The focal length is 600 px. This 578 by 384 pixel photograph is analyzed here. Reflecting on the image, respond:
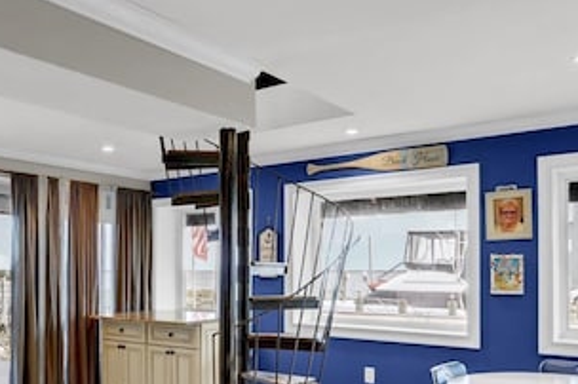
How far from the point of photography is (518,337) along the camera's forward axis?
170 inches

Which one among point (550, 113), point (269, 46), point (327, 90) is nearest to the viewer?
point (269, 46)

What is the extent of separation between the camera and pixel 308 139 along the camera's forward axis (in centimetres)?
494

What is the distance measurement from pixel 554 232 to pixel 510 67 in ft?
4.88

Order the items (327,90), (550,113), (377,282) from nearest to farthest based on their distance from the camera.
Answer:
(327,90)
(550,113)
(377,282)

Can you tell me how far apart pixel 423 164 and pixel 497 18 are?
2.17 m

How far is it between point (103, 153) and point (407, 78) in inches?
115

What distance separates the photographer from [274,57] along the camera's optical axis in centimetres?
299

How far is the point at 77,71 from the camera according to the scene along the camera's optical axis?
93.9 inches

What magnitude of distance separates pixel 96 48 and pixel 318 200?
3.15 m

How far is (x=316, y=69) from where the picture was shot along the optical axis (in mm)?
3201

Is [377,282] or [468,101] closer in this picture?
[468,101]

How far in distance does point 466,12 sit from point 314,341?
1.79 m

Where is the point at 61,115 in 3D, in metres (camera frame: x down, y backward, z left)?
(-0.52, -3.94, 1.54)

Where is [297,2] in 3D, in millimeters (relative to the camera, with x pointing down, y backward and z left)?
(-733, -2449, -20)

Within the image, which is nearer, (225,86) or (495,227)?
(225,86)

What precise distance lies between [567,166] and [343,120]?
1512mm

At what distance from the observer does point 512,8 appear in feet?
8.55

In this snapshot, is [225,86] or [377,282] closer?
[225,86]

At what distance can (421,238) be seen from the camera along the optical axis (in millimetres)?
5000

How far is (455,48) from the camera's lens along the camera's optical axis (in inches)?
119

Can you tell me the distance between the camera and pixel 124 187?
6044 millimetres

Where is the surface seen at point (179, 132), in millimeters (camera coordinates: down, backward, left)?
(-342, -3471, 645)
